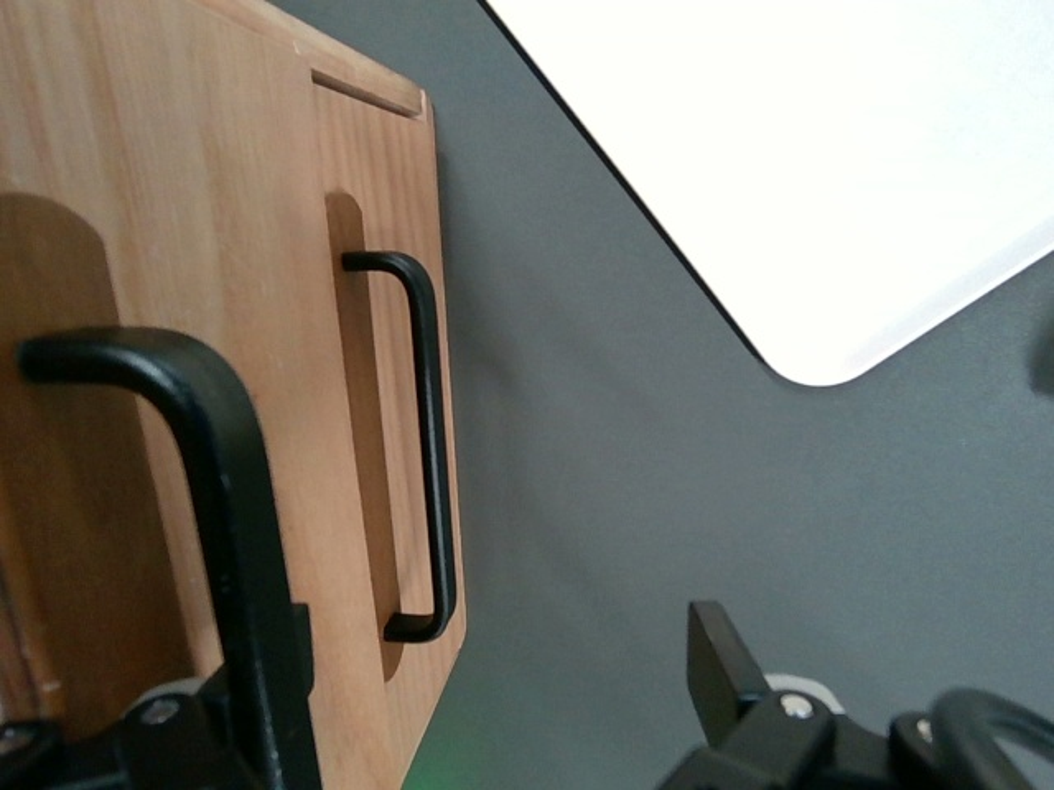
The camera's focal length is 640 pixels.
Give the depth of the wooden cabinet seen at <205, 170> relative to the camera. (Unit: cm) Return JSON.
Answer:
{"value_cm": 15.9}
